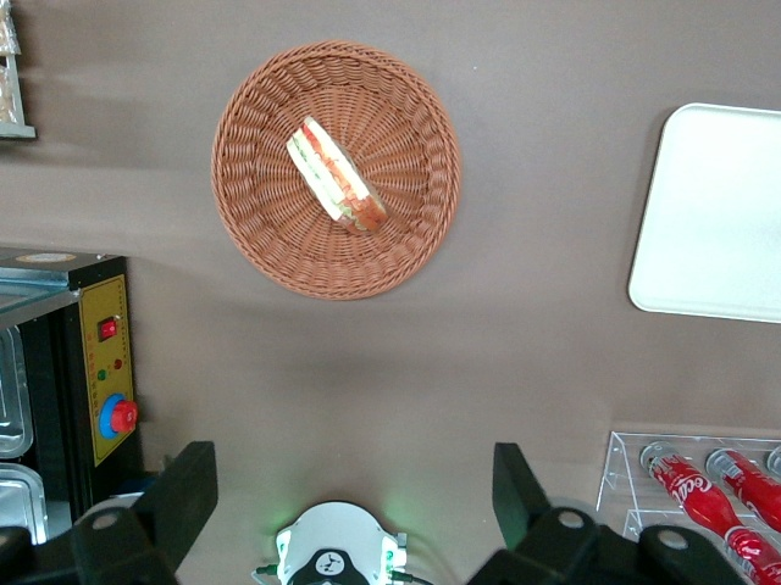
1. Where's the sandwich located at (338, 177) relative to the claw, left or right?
Hmm, left.
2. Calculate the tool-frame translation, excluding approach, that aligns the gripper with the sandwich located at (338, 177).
Go 1.8 in to the left and 4.9 in up.
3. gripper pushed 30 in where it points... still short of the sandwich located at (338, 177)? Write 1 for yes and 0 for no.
0
